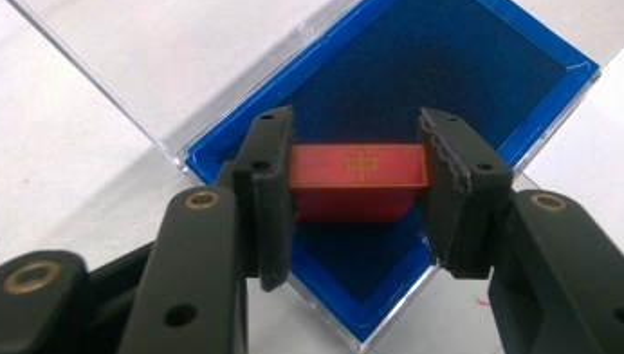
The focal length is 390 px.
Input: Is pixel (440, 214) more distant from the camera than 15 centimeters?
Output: no
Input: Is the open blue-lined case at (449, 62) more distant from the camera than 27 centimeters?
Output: no
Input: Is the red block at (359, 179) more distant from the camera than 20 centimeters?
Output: no
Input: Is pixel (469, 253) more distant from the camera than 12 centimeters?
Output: no
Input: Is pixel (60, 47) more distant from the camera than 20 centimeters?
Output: no
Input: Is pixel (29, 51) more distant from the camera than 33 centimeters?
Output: no
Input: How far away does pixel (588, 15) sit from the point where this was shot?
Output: 16.7 centimeters
